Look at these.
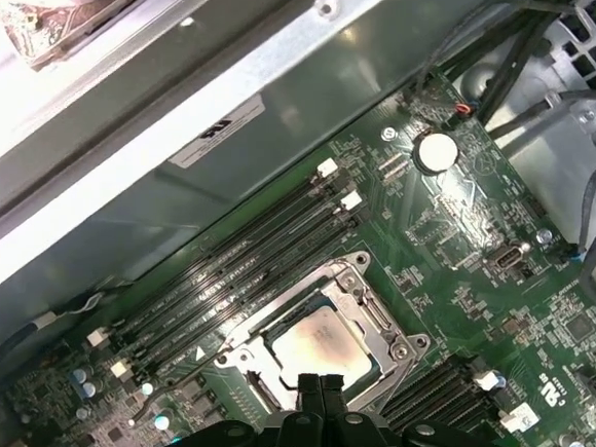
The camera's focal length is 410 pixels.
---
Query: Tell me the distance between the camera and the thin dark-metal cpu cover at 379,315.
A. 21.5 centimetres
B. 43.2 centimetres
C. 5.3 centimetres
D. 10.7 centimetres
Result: A. 21.5 centimetres
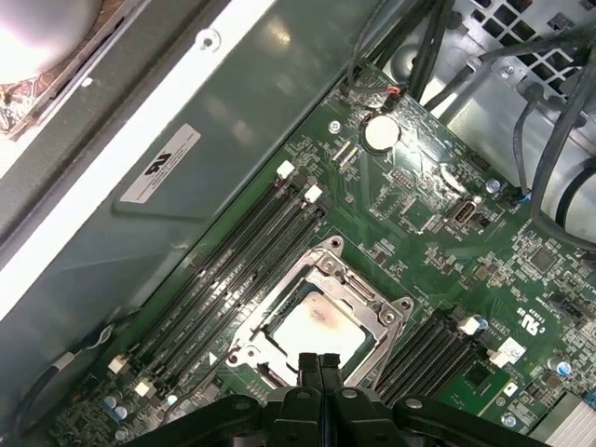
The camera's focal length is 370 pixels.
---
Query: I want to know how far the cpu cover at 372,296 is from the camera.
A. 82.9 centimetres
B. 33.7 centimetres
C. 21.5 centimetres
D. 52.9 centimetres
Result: C. 21.5 centimetres
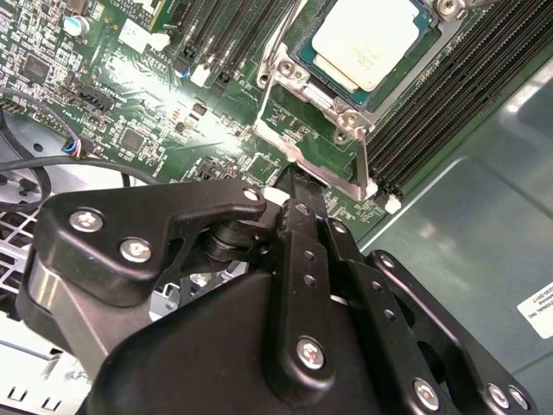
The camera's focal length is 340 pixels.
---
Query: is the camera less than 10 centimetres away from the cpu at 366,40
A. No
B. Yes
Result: A. No
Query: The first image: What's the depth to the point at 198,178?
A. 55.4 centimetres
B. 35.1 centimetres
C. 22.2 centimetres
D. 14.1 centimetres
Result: D. 14.1 centimetres
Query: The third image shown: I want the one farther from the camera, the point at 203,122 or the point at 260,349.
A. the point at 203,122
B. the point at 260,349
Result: A. the point at 203,122
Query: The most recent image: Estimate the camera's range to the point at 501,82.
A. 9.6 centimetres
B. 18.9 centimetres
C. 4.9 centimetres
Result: B. 18.9 centimetres
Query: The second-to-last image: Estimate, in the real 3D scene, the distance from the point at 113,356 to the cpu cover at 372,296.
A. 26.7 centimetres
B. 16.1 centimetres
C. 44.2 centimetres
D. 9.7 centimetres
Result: B. 16.1 centimetres
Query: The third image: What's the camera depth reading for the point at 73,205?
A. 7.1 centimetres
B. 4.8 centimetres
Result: A. 7.1 centimetres
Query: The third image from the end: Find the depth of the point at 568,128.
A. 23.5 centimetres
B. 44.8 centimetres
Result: A. 23.5 centimetres
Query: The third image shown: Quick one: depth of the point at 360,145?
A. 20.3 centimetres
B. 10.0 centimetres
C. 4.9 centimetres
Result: A. 20.3 centimetres
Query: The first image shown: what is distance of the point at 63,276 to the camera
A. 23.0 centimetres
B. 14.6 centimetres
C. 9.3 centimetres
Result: B. 14.6 centimetres
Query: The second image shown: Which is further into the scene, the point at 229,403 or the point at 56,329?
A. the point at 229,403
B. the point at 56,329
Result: B. the point at 56,329
